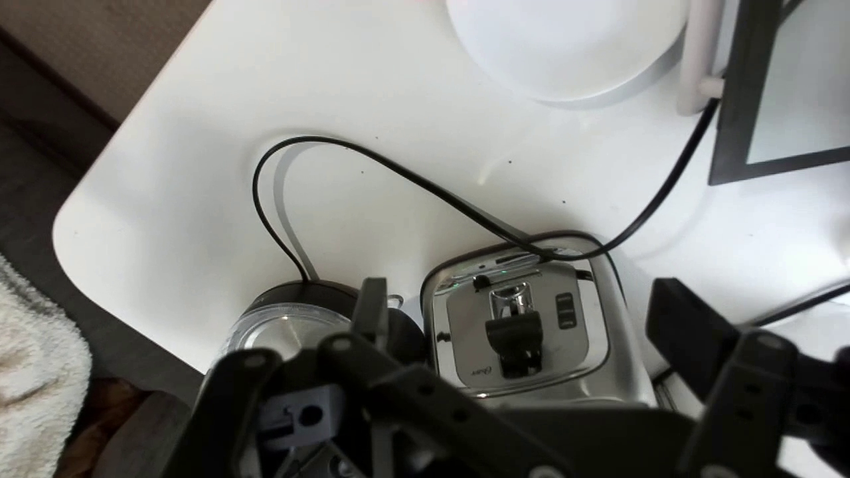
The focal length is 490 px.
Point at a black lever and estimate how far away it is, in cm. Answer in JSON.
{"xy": [514, 339], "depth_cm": 32.8}
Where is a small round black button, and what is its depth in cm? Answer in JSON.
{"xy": [481, 283], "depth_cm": 40.9}
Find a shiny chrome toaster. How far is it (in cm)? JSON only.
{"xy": [625, 346], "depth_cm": 32.7}
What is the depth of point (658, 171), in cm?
40.7
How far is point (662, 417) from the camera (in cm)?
9.4
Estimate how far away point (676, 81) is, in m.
0.370
